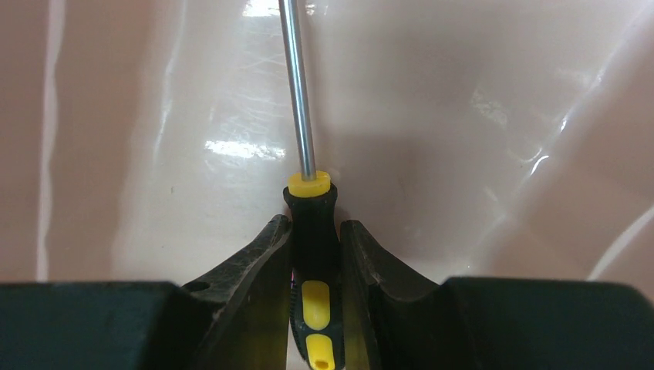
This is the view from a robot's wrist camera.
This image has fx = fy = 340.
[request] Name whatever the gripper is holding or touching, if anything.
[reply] The gripper is holding a screwdriver by its handle.
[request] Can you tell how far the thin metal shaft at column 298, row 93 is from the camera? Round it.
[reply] 12 cm
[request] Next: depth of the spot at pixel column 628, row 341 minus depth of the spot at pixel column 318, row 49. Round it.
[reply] -9 cm
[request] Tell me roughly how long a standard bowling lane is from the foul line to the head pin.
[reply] A standard bowling lane is about 18 metres (60 feet) from the foul line to the head pin.
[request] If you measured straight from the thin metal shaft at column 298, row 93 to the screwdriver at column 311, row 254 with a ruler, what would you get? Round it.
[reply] 6 cm
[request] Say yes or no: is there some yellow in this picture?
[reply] Yes, there is some yellow in the picture.
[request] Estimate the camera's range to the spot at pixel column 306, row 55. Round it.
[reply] 12 cm
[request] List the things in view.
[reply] In view are a screwdriver with a black and yellow handle, two dark gripper fingers and a shiny, pale surface.
